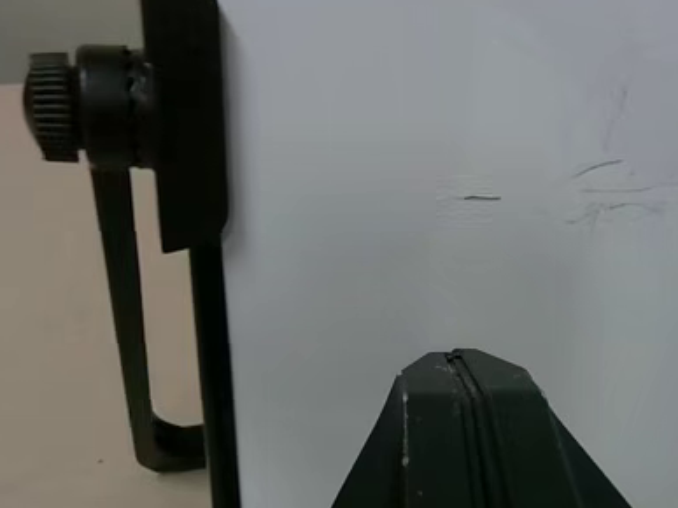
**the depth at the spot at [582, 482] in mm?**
64 mm

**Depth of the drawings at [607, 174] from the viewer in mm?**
109 mm

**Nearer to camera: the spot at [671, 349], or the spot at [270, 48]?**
the spot at [270, 48]

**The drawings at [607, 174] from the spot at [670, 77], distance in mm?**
18 mm

